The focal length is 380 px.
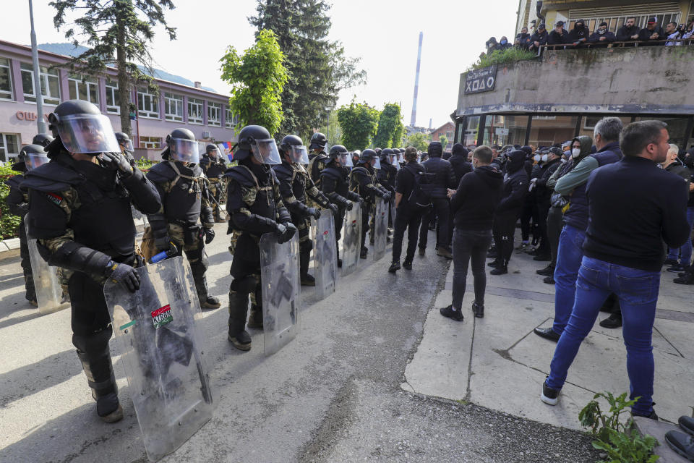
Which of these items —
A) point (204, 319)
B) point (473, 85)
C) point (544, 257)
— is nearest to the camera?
point (204, 319)

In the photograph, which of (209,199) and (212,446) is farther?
(209,199)

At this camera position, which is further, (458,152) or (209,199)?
(458,152)

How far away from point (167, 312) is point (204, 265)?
2097mm

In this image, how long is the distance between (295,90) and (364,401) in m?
29.6

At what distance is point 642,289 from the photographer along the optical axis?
2426 mm

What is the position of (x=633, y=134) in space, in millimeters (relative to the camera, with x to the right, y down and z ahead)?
(1833, -622, 2412)

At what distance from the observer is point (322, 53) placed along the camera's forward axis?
1228 inches

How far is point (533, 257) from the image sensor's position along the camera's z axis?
7.29m

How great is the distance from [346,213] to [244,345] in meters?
2.84

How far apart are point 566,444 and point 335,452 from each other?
151cm

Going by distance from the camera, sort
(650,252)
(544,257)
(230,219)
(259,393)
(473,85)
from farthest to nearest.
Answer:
(473,85), (544,257), (230,219), (259,393), (650,252)

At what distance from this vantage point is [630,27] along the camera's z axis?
41.1 feet

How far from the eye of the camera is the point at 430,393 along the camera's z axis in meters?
2.98

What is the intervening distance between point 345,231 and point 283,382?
3.09 metres

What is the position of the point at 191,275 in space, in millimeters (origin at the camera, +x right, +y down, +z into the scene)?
(-1096, 313, 2654)

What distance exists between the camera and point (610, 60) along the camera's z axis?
12.7 metres

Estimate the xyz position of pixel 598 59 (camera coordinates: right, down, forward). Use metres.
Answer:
(8.54, -5.83, 12.82)

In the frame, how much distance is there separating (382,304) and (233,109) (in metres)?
9.38

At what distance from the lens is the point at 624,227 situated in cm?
242

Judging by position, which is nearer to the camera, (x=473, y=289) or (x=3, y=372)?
(x=3, y=372)

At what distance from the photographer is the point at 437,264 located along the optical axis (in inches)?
267

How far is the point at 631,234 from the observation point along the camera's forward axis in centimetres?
240
